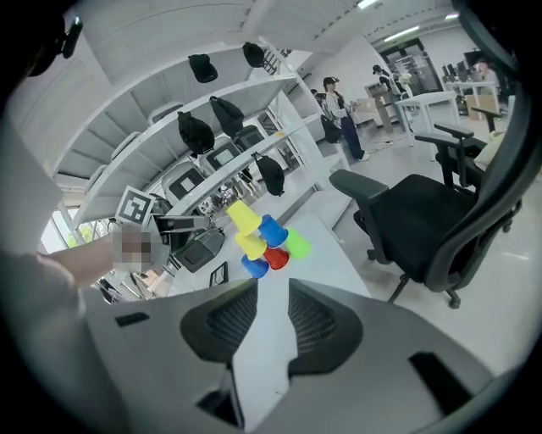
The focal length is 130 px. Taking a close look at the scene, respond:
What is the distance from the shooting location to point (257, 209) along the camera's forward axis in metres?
1.069

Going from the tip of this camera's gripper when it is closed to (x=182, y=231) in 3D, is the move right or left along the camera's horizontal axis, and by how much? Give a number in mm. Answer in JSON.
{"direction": "left", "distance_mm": 203}

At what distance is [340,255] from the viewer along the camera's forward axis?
0.947 feet

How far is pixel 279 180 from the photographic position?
28.65 inches

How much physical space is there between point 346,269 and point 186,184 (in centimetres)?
99.0

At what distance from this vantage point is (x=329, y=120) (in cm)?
94.5

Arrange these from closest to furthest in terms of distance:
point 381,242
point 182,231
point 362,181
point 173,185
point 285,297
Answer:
point 182,231, point 285,297, point 362,181, point 381,242, point 173,185

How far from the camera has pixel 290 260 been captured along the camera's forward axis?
38.3cm

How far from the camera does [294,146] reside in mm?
1525

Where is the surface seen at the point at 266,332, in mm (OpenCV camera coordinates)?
(-19, 273, 234)

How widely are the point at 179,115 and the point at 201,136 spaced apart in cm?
19.3

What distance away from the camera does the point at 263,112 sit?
129.9 cm

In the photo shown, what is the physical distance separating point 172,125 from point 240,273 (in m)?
0.857

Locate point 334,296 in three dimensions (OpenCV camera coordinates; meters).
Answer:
(0.040, 0.054, 0.072)

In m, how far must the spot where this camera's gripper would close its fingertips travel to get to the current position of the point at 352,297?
0.070

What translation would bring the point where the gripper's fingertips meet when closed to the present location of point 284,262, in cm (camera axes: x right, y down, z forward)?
(3.6, 9.3, 27.3)

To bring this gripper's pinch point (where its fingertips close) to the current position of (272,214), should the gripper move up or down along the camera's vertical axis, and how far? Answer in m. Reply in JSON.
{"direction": "up", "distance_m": 0.061}

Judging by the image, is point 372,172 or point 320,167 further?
point 372,172

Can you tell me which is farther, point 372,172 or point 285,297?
point 372,172

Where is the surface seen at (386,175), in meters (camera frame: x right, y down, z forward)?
(1.488, -0.524, 1.332)

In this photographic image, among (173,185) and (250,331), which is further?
(173,185)

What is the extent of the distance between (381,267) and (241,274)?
34.12 inches

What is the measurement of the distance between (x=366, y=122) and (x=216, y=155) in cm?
472.8

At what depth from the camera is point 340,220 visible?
4.044ft

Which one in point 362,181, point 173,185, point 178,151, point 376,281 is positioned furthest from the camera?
point 178,151

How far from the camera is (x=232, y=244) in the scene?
773mm

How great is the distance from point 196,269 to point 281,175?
0.841 meters
